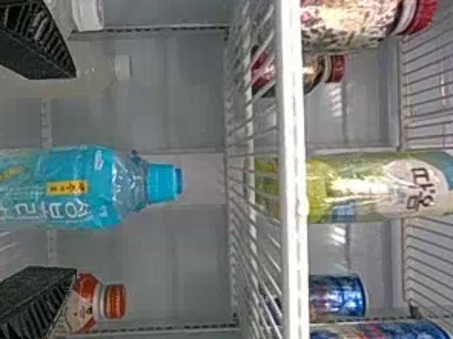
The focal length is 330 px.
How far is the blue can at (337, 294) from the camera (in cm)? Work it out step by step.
Physical size ≈ 4.4 cm
Endpoints: (337, 275), (337, 315)
Size in the image = 315 - 275 = 40 px
Distance = focal length * physical size / size in the image = 330 * 4.4 / 40 = 36.3 cm
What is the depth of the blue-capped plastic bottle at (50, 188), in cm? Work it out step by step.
Physical size ≈ 5.9 cm
Endpoints: (49, 148), (52, 227)
Size in the image = sqrt((52 - 49)^2 + (227 - 148)^2) = 79 px
Distance = focal length * physical size / size in the image = 330 * 5.9 / 79 = 24.6 cm
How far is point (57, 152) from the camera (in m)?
0.252
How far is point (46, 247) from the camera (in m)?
0.524
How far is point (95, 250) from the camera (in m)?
0.540
